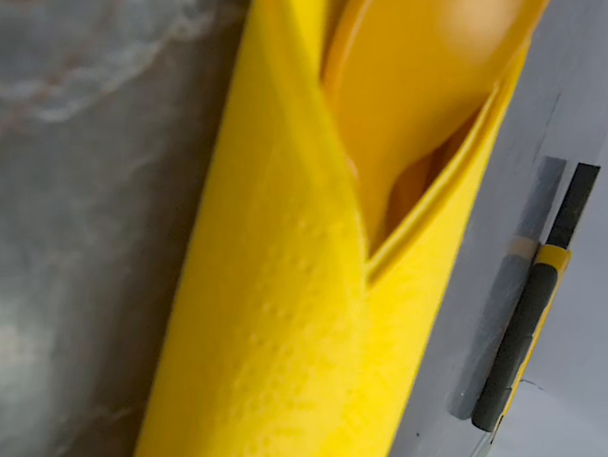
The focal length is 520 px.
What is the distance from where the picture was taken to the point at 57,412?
5.2cm

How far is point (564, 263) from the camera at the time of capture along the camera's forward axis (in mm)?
378

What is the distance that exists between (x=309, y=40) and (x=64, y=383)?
4.6cm

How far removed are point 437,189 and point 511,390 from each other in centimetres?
33.4

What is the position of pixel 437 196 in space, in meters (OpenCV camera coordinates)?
(0.019, -0.004, 0.085)

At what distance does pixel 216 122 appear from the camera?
0.06m

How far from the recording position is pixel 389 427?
97 millimetres

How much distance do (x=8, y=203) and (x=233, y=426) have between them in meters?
0.04

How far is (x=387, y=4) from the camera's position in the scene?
7.2 centimetres

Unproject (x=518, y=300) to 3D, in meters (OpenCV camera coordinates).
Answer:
(0.139, 0.048, 0.384)

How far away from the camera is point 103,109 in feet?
0.16

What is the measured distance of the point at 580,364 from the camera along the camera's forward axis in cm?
63.8

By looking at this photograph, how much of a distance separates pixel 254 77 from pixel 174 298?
0.03 meters

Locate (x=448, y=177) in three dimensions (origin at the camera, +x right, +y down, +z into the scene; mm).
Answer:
(21, -6, 86)

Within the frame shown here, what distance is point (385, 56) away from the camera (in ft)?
0.24

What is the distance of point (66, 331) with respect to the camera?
0.05 meters

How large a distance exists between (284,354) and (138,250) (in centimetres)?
2.0
